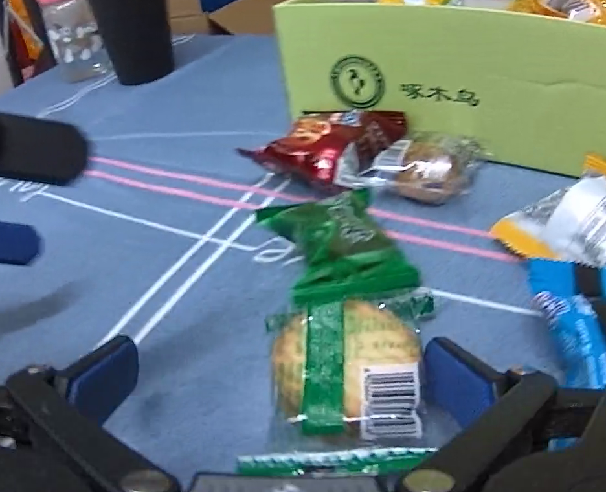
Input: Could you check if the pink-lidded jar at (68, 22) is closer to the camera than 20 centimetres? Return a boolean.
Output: False
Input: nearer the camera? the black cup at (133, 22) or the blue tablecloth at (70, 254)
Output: The blue tablecloth
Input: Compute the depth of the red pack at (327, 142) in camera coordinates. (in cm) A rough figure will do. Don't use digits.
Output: Twenty-five centimetres
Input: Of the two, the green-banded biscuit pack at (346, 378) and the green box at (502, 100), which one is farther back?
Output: The green box
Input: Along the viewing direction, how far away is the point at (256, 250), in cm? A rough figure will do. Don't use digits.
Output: Twenty-three centimetres
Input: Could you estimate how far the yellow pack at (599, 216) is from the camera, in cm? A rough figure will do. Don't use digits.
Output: Seventeen centimetres
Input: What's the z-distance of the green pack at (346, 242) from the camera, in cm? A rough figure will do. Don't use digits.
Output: Nineteen centimetres
